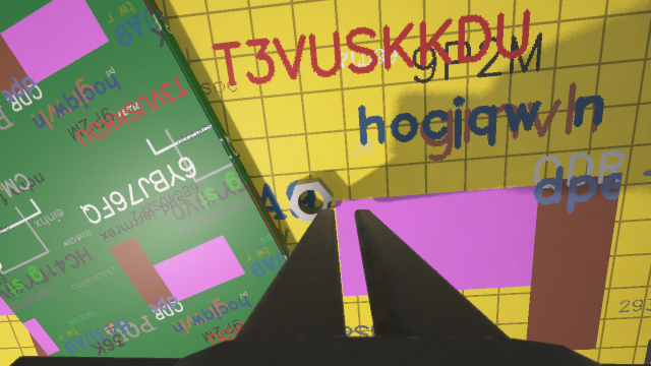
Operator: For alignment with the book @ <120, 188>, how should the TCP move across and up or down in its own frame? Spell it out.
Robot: left: one hundred eleven millimetres, then up: ten millimetres
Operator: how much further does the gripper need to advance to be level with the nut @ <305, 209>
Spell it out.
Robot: eight millimetres
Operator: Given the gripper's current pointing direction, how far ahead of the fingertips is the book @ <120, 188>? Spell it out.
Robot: nine millimetres
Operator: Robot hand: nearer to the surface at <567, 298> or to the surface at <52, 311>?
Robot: the surface at <567, 298>
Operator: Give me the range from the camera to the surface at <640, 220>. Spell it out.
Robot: one hundred fifty-two millimetres
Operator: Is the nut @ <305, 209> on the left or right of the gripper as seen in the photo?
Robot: left
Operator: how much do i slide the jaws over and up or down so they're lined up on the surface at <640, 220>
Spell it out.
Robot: right: one hundred fifty-one millimetres, then down: seven millimetres
